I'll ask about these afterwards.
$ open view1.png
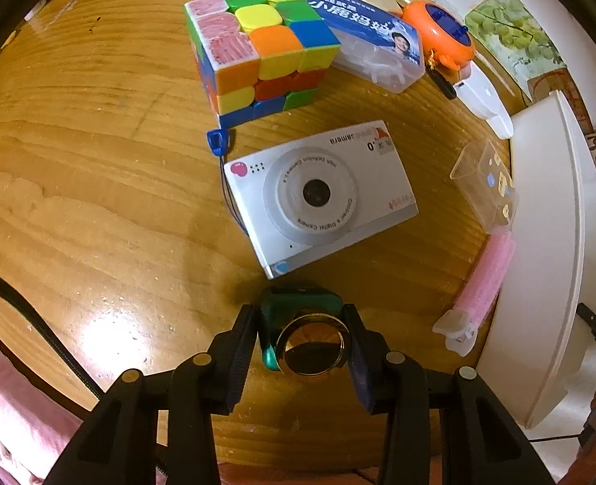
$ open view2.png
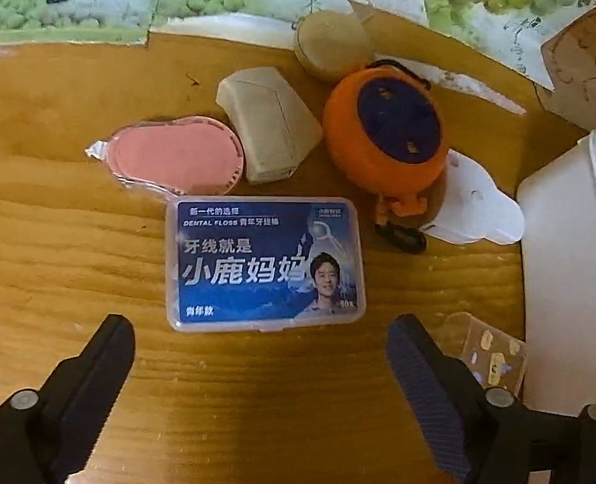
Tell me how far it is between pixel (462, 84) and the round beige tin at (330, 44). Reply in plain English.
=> Around 4.9 inches.
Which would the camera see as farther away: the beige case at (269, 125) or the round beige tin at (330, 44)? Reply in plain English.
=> The round beige tin, it's more distant.
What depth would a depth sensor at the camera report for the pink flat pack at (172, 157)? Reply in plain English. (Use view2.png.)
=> It's about 7.1 inches away.
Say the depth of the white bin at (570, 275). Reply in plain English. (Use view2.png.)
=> 7.9 inches from the camera.
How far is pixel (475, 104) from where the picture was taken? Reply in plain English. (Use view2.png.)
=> Estimated at 10.7 inches.
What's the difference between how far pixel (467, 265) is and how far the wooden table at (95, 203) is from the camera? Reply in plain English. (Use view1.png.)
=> Something like 2.1 inches.
